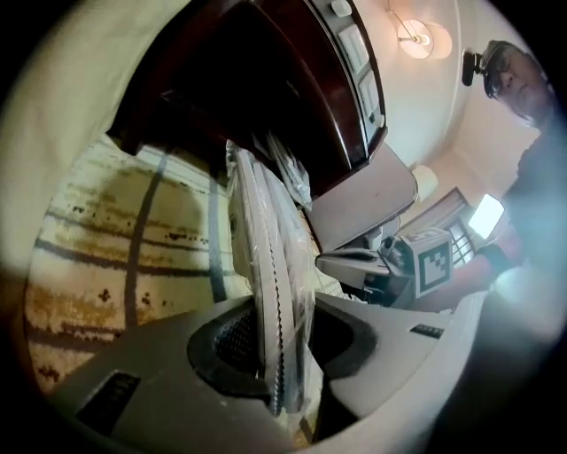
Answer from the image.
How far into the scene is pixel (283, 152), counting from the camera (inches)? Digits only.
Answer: 13.9
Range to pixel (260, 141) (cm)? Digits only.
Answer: 39.5
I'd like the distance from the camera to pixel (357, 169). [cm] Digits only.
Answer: 37.0
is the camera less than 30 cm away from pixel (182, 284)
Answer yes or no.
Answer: Yes
